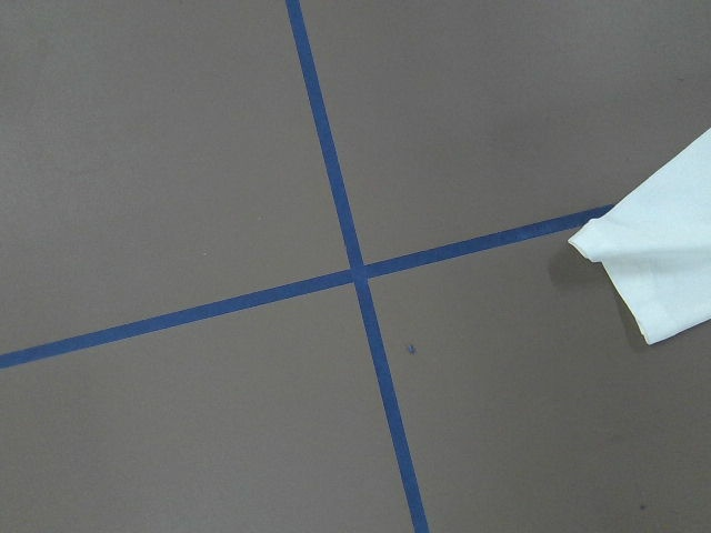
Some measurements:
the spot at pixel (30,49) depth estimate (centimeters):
38.8
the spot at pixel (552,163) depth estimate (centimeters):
36.9
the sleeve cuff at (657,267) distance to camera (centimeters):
35.6
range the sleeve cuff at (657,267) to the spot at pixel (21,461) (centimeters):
47.2
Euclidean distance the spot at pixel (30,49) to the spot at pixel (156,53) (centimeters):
9.7
